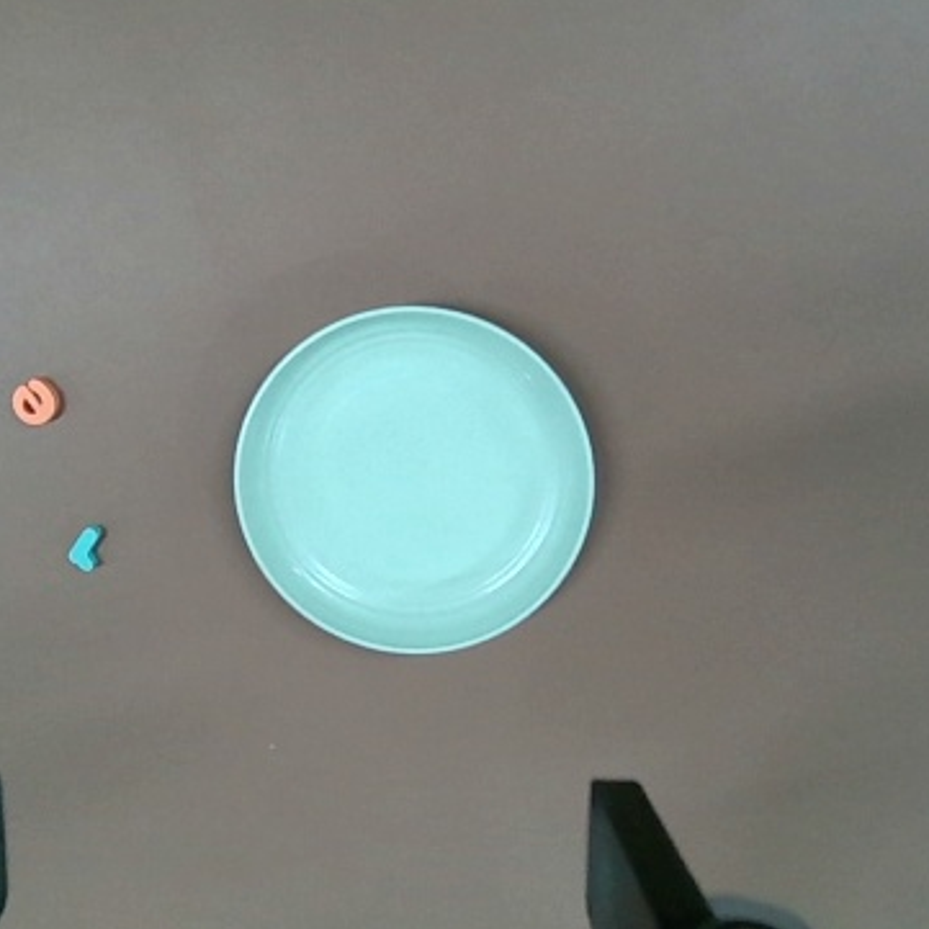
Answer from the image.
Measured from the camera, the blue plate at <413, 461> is 22.5in away.
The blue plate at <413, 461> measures 7.8in across.
